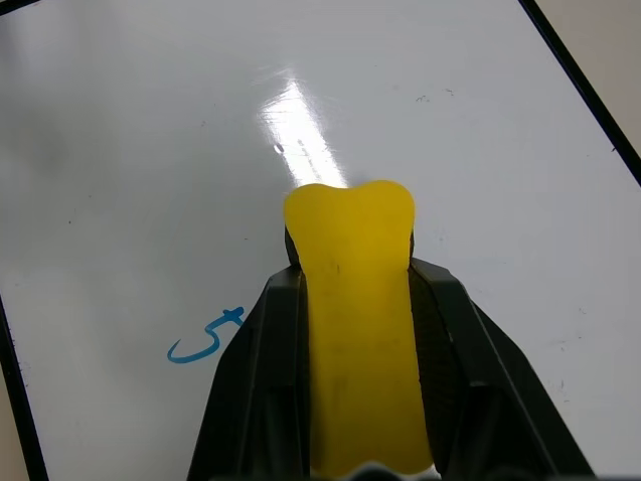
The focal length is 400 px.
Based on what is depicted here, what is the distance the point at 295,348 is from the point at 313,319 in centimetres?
2.1

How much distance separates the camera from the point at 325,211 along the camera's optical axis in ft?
0.324

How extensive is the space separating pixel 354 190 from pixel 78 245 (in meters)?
0.093

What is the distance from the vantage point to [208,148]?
0.134 metres

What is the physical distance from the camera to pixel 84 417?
0.120 m

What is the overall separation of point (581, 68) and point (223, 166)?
132mm

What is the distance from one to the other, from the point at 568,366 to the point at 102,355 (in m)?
0.146

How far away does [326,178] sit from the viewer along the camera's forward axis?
0.133m

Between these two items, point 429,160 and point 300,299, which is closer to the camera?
point 300,299

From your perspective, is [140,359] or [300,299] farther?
[140,359]

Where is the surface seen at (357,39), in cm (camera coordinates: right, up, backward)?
(1.3, 7.2, -14.1)

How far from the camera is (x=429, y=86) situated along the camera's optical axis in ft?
0.457

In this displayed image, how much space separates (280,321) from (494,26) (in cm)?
13.7

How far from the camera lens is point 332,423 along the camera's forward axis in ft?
0.259

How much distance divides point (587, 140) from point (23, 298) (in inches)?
7.73

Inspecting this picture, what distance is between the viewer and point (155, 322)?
124 millimetres

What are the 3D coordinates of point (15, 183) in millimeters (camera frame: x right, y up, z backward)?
(-103, 19, -131)

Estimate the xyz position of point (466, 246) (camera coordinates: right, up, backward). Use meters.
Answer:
(0.048, -0.002, -0.130)

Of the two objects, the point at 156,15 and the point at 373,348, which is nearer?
the point at 373,348

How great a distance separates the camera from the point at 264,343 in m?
0.067

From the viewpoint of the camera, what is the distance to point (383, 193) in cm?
10.2
